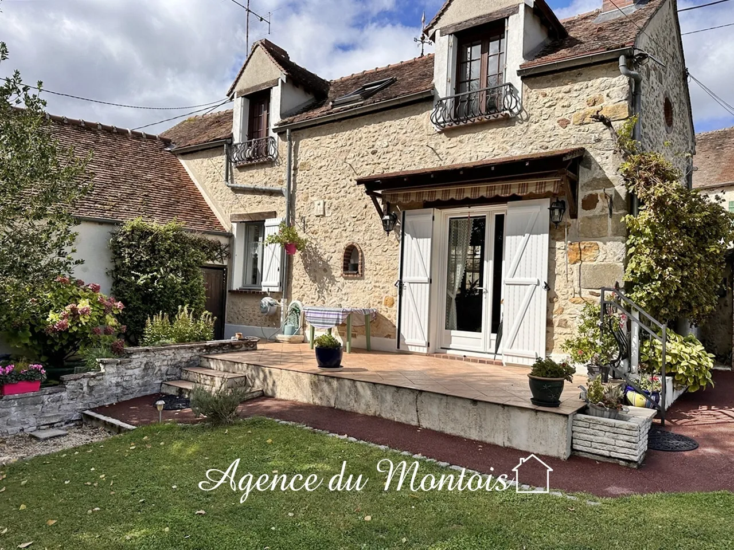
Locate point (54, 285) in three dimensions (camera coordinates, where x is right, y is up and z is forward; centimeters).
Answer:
(-486, -16, 758)

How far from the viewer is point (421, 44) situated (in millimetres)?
12812

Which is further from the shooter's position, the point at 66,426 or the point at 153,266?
the point at 153,266

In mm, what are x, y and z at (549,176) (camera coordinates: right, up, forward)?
(2732, 1476, 7309)

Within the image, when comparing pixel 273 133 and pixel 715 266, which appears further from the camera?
pixel 273 133

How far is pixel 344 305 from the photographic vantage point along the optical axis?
33.9 feet

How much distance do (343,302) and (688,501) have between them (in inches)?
284

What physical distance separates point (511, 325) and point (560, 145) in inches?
119

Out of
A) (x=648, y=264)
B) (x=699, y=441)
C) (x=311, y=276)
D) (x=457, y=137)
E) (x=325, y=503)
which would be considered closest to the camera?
(x=325, y=503)

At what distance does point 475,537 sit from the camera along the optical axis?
130 inches

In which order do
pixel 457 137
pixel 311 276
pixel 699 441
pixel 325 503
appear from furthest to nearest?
pixel 311 276
pixel 457 137
pixel 699 441
pixel 325 503

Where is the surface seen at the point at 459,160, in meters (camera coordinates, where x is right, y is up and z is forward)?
(1.67, 2.08, 8.85)

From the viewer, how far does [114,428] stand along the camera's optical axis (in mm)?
6551

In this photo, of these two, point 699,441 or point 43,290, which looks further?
point 43,290

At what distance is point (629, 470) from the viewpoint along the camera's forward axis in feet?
15.5

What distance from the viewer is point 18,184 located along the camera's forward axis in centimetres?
595

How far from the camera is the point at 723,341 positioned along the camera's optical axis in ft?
36.8

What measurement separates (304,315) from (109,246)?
4397 mm

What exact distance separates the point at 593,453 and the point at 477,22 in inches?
291

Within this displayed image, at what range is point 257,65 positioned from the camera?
12336 mm

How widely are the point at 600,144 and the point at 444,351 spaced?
4.36 m

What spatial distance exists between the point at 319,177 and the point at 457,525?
863 centimetres

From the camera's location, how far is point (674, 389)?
22.7 feet
